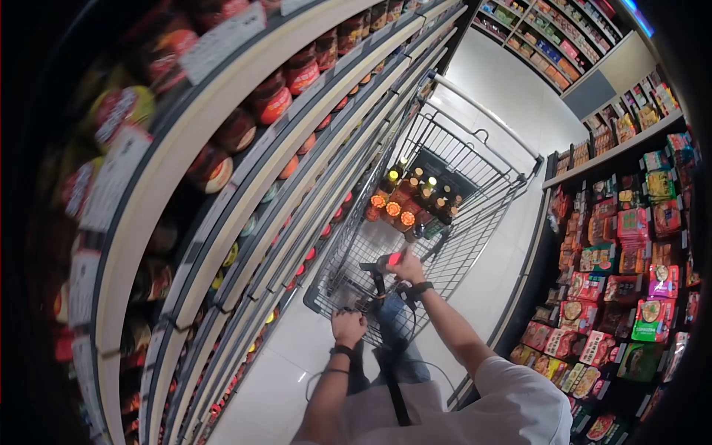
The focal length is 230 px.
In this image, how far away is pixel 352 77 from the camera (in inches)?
14.04

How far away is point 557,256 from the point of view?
1.422 m

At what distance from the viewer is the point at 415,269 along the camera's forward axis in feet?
2.069

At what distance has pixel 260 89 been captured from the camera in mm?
242

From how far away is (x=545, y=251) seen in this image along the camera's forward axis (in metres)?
1.469

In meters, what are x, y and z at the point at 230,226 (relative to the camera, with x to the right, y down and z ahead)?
(-0.188, 0.007, 0.293)

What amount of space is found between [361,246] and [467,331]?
628 mm

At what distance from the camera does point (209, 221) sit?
27.1cm

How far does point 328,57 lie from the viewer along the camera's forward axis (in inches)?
12.27

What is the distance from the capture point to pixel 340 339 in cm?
57.4

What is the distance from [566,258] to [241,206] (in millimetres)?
1971

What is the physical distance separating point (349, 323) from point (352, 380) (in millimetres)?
391

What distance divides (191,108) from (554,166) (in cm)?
268.0

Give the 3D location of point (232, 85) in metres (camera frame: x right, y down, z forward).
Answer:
(-0.107, -0.114, 0.145)

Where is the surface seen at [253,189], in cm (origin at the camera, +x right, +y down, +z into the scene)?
(-15.4, -4.6, 30.2)

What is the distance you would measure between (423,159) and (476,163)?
0.676 feet

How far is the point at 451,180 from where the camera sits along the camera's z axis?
820 millimetres
